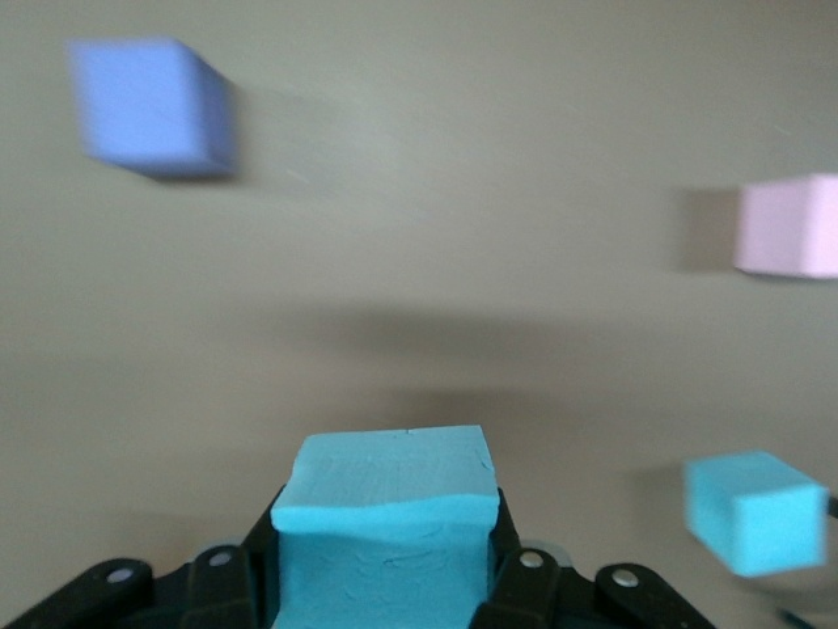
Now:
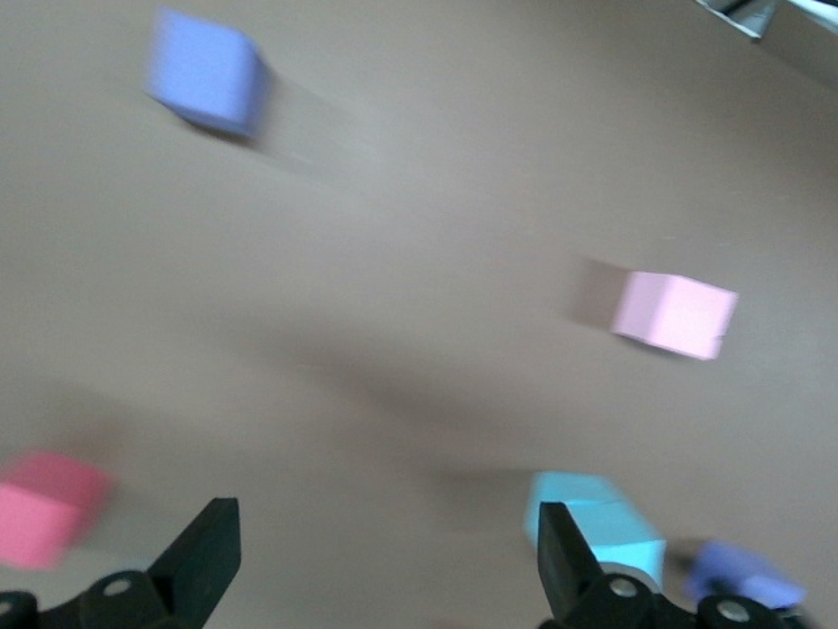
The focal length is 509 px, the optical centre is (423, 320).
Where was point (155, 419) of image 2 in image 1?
[225, 528]
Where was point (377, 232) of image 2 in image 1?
[415, 237]
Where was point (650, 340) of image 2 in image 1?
[802, 270]
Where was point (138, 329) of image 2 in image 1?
[174, 434]
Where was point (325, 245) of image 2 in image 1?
[357, 273]
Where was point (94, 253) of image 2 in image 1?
[98, 363]
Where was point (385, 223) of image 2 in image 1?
[421, 223]
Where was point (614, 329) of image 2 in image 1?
[742, 268]
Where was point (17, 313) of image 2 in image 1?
[38, 455]
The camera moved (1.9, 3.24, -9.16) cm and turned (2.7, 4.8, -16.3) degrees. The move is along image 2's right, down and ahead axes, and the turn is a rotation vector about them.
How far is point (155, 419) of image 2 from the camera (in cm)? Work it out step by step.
Match in image 1: (225, 528)
Lens distortion: small
With the camera's turn undone = (225, 528) rotated by (-2.7, -4.8, 16.3) degrees = (112, 491)
Parallax in y = 491 - 419 = 72 px
Pixels from centre = 491 - 320 = 171 px
Depth = (focal length · move down - pixels from centre · move ahead) / parallax = (509 · 3.24 - 171 · (-9.16)) / 72 = (1649.16 - (-1566.36)) / 72 = 3215.52 / 72 = 44.7 cm
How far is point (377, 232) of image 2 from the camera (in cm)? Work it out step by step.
Match in image 1: (415, 237)
Lens distortion: small
With the camera's turn undone = (415, 237) rotated by (-2.7, -4.8, 16.3) degrees = (393, 256)
Parallax in y = 256 - 232 = 24 px
Pixels from centre = 256 - 320 = -64 px
Depth = (focal length · move down - pixels from centre · move ahead) / parallax = (509 · 3.24 - (-64) · (-9.16)) / 24 = (1649.16 - 586.24) / 24 = 1062.92 / 24 = 44.3 cm
